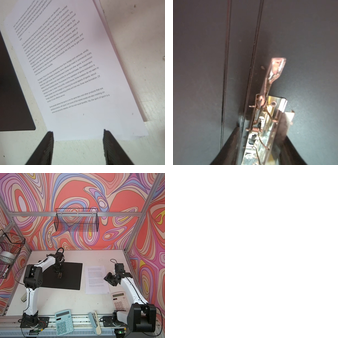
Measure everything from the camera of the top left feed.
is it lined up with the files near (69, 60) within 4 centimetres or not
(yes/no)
yes
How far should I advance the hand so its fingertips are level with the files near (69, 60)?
13.4 centimetres
